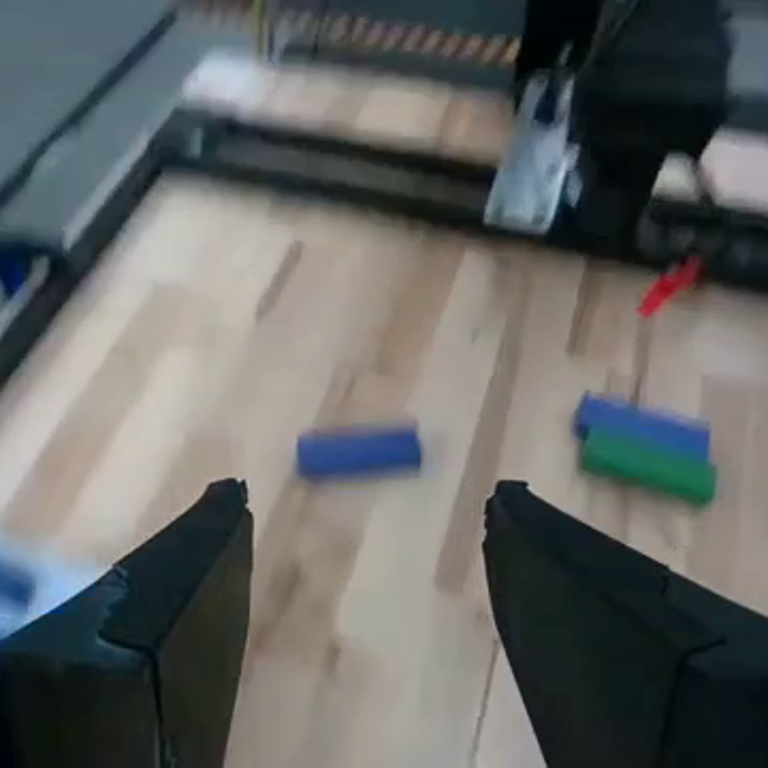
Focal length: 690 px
Which border of the image, left or right, is nearer to the blue block near column 664, row 429?
Right.
If I pad the canvas so the blue block near column 664, row 429 ends up centred, which side needs no padding, right or left?
Left.
